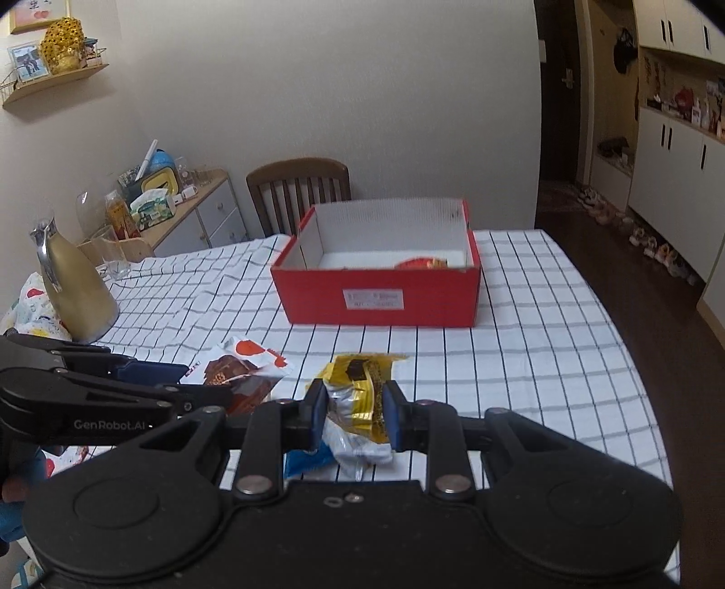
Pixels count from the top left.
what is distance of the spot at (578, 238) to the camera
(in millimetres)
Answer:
1921
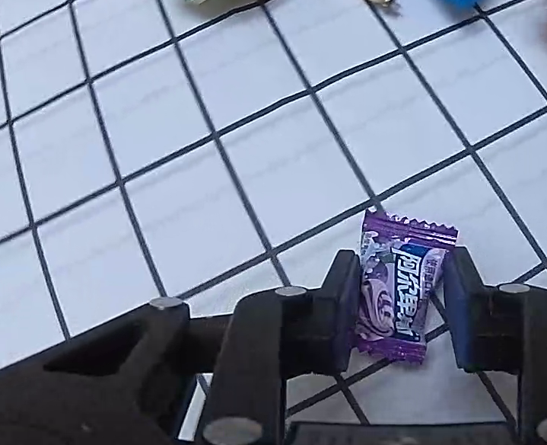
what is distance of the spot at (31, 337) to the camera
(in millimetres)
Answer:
185
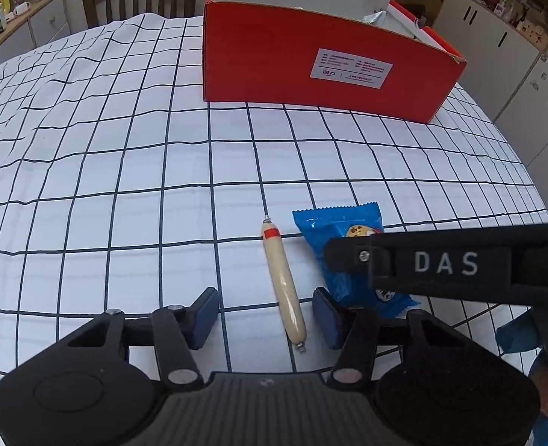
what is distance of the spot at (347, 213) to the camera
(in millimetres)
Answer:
171
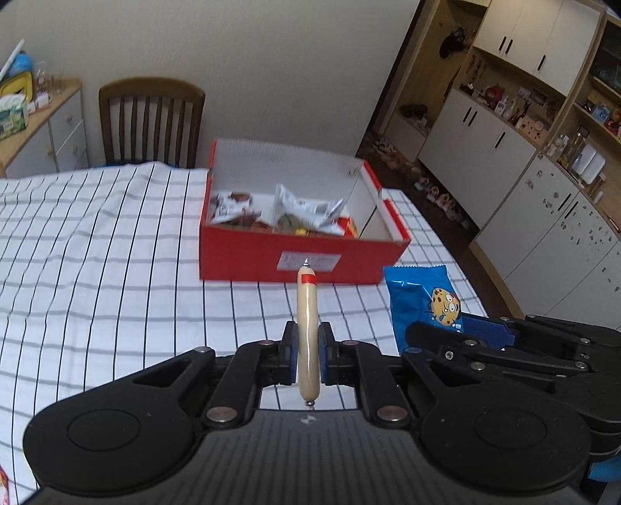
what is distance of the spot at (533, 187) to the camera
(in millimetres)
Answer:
1476
